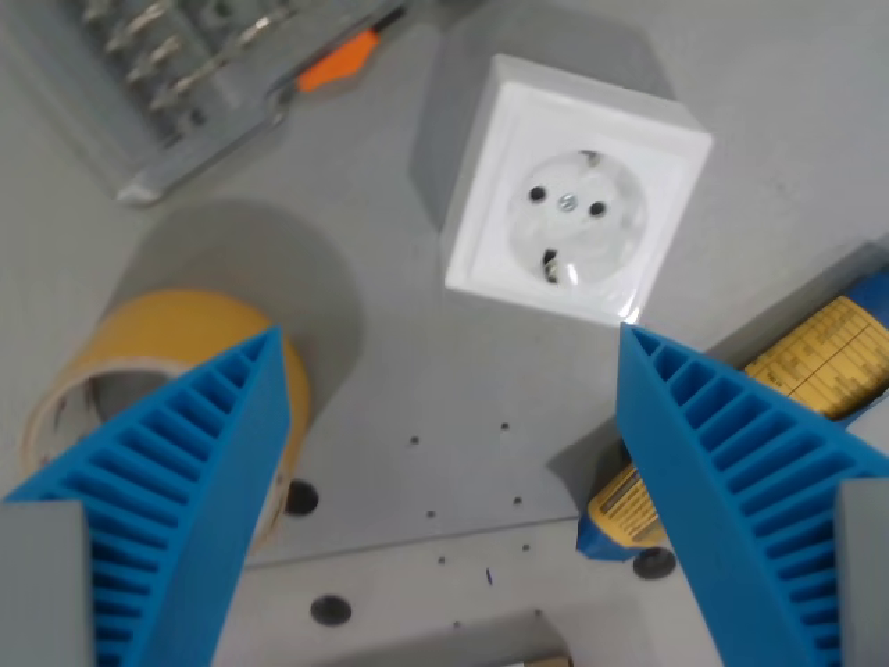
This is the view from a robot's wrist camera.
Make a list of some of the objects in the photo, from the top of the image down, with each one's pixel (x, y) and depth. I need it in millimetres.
gray drill bit case: [149, 93], 257 mm
white power socket: [571, 193], 253 mm
yellow tape roll: [167, 334], 270 mm
blue yellow battery: [835, 361], 287 mm

